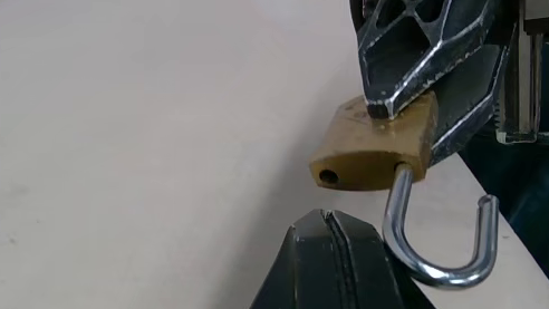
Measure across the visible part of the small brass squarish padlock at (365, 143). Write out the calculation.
True size ≈ 2.3 cm
Endpoints: (318, 147), (433, 138)
Apparent size = √((433 − 318)² + (147 − 138)²) = 115 px
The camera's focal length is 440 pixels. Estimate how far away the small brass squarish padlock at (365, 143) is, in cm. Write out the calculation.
Depth = focal length × true size ÷ apparent size = 440 × 2.3 ÷ 115 = 8.8 cm
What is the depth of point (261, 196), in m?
0.28
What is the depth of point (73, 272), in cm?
22.0
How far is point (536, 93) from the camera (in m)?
0.14
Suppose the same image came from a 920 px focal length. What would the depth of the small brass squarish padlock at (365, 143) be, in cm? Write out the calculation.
Depth = focal length × true size ÷ apparent size = 920 × 2.3 ÷ 115 = 18.4 cm
